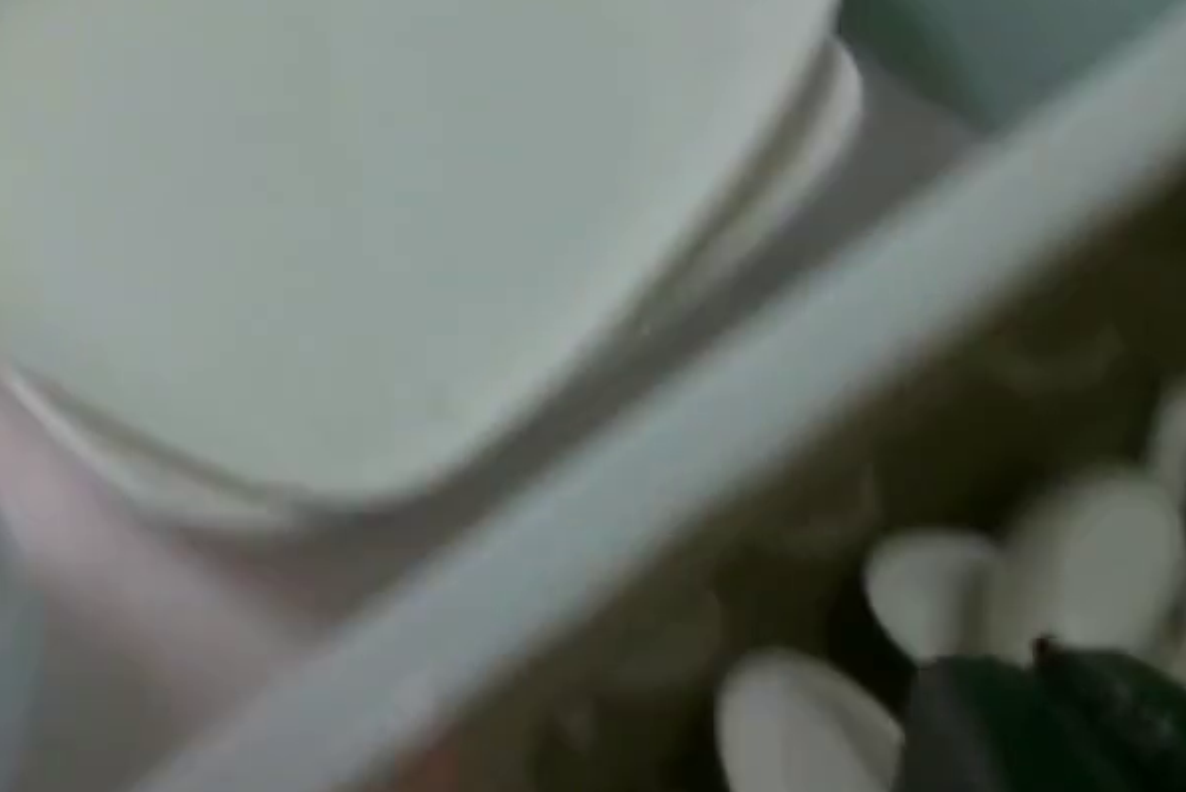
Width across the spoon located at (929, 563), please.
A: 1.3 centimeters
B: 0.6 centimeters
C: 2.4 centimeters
C: 2.4 centimeters

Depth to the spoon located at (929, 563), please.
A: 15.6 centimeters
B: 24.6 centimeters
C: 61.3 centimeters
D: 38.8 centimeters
D: 38.8 centimeters

